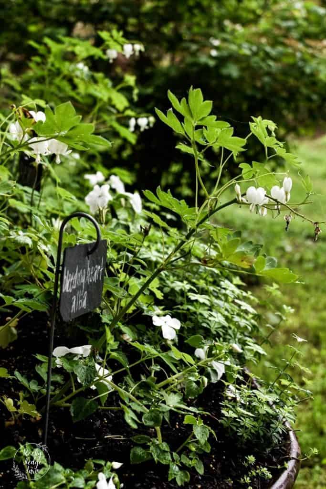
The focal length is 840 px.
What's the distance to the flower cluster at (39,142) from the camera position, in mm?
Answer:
about 988mm
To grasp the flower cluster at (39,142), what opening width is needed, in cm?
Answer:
about 4.8cm
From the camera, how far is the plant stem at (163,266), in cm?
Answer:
about 98.5cm
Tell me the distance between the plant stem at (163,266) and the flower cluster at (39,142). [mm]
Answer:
about 207mm
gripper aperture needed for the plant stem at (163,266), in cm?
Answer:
about 0.5cm
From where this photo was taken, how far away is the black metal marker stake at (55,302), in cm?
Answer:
about 93.1cm
